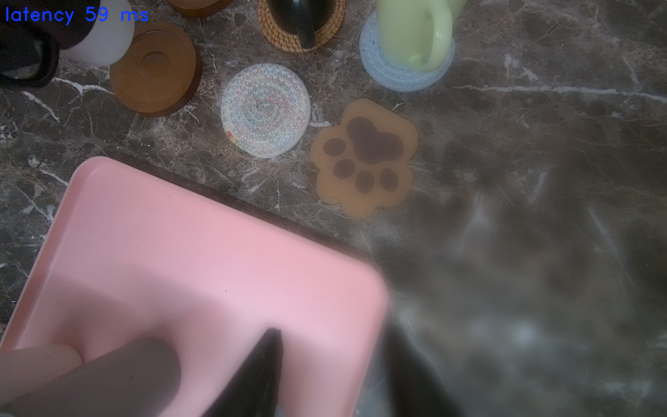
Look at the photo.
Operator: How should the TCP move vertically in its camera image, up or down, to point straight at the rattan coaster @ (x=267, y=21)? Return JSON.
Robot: {"result": "up"}
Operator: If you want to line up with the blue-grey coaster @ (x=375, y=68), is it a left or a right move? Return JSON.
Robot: {"result": "right"}
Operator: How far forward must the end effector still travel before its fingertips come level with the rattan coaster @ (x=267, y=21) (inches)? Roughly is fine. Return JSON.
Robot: {"result_in": 11}
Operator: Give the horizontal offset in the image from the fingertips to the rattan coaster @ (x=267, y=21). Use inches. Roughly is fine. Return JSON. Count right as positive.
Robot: {"right_in": -3}
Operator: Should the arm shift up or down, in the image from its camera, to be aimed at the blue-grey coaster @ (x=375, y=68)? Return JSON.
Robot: {"result": "up"}
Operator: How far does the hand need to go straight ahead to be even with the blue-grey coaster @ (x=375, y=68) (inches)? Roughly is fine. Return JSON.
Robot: {"result_in": 10}
